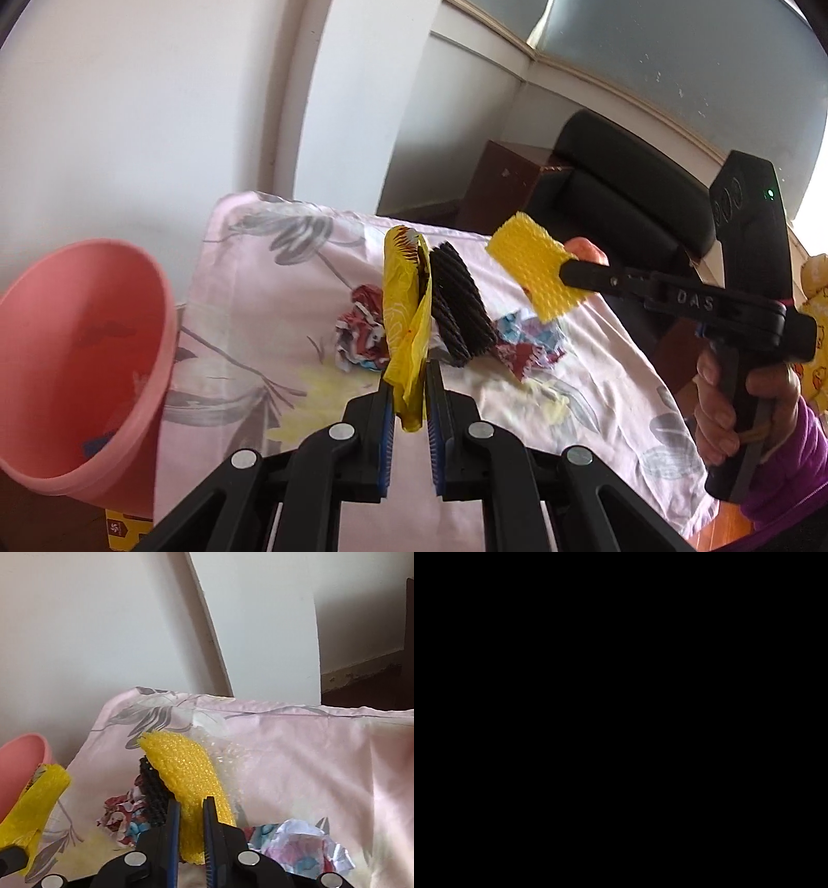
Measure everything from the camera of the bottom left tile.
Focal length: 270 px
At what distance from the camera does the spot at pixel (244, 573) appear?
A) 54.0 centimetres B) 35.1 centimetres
A)

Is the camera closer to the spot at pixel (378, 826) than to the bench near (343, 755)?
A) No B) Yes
B)

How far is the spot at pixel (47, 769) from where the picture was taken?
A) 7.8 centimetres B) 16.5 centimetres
B)

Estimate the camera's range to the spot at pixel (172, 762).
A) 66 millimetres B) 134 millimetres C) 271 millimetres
B)

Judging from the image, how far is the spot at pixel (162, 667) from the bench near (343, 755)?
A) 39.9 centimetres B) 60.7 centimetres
B)

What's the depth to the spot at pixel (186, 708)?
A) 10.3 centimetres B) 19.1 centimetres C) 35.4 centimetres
C)

